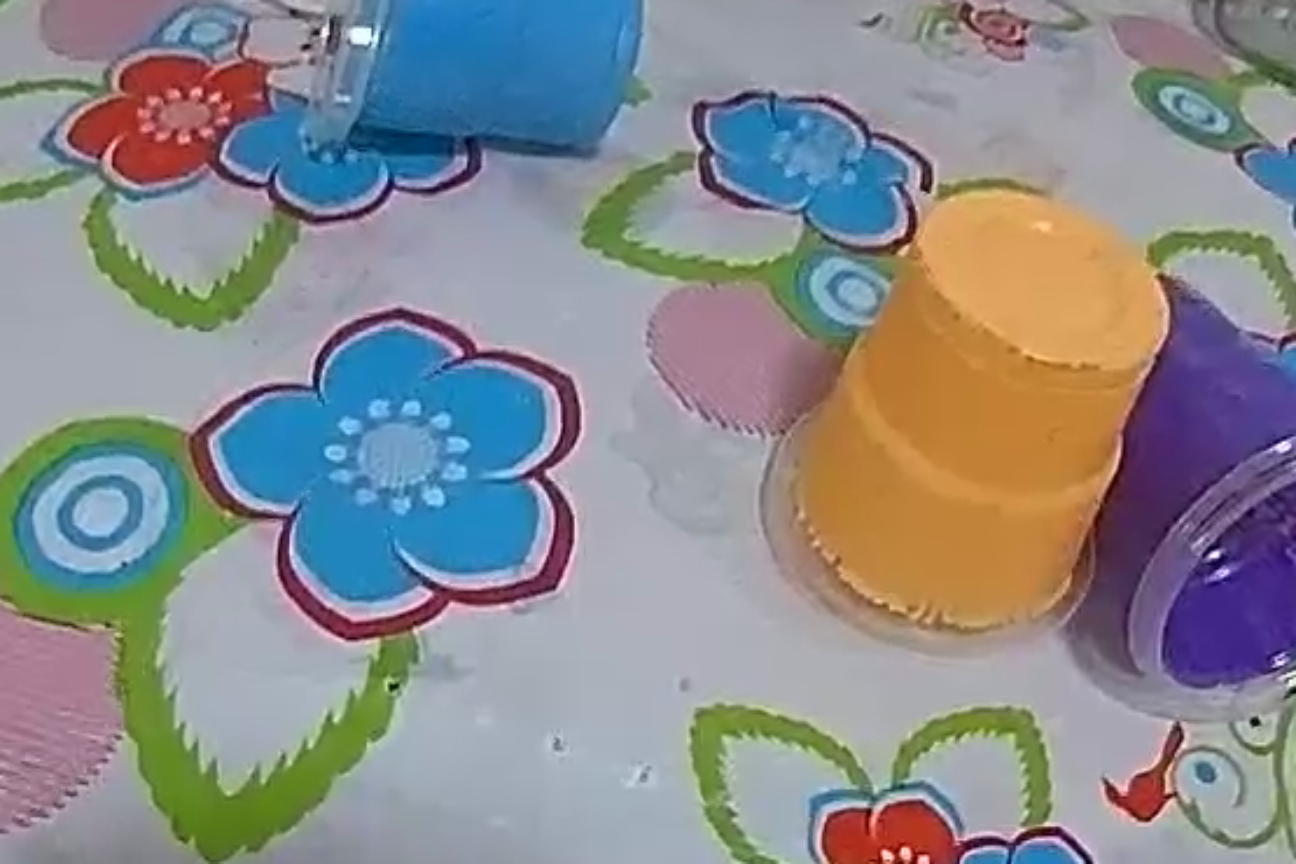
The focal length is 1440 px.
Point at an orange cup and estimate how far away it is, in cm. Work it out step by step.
Position in the image: (953, 465)
Opposite edges: (895, 616), (1051, 200)
Size in pixels = sqrt((1051 - 895)**2 + (616 - 200)**2) = 444 px
Physical size ~ 9.3 cm
Distance from the camera = focal length * physical size / size in pixels = 1440 * 9.3 / 444 = 30.2 cm
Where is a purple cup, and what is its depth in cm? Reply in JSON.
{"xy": [1187, 540], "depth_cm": 27.9}
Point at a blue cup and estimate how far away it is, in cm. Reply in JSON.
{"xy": [486, 33], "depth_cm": 35.5}
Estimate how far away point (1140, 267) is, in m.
0.283
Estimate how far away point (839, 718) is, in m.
0.294
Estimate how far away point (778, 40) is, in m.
0.478
